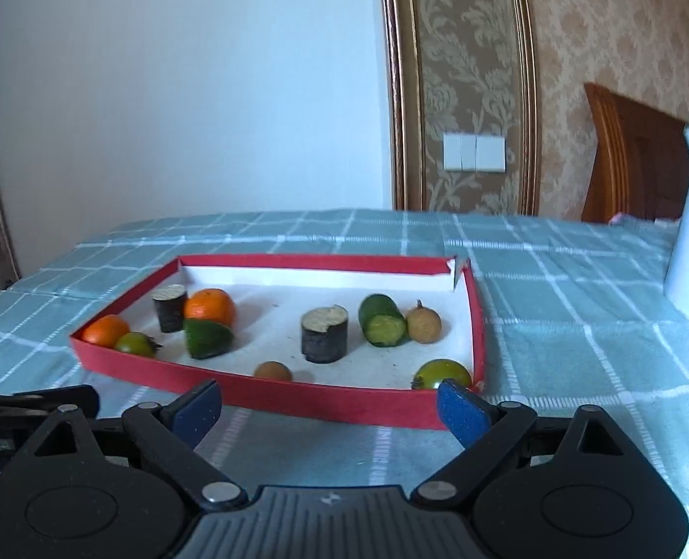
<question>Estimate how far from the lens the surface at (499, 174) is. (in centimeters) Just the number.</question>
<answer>86.5</answer>
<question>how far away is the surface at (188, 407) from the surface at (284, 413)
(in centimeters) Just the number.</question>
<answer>12.6</answer>
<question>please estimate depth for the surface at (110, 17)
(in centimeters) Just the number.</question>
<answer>66.9</answer>
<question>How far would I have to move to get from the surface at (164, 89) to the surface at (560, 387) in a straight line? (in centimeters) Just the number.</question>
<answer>101.2</answer>
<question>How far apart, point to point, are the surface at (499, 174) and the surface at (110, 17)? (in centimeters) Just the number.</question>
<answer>115.4</answer>
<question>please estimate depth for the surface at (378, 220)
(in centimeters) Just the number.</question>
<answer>60.4</answer>
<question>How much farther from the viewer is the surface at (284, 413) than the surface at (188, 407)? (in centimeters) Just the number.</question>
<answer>11.8</answer>
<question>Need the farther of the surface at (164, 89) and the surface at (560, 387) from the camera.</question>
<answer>surface at (164, 89)</answer>
